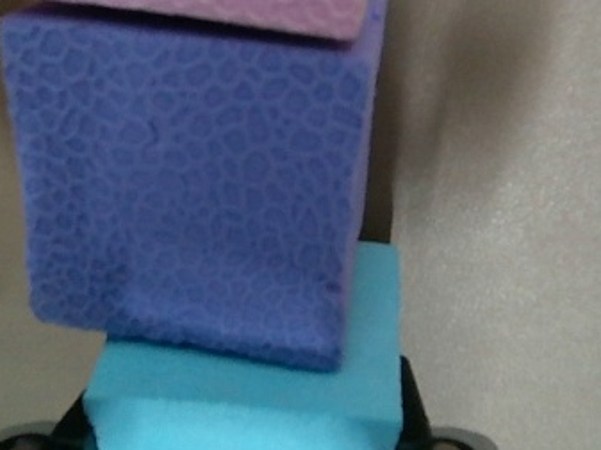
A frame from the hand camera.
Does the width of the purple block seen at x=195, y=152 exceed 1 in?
Yes.
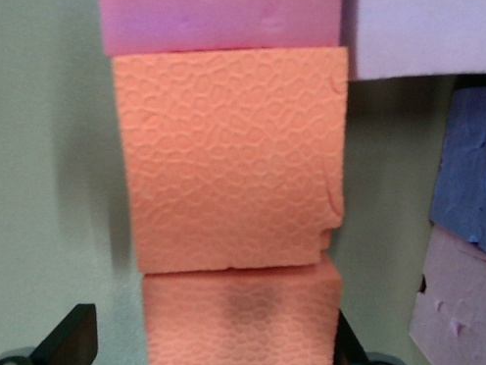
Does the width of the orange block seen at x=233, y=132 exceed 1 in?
Yes.
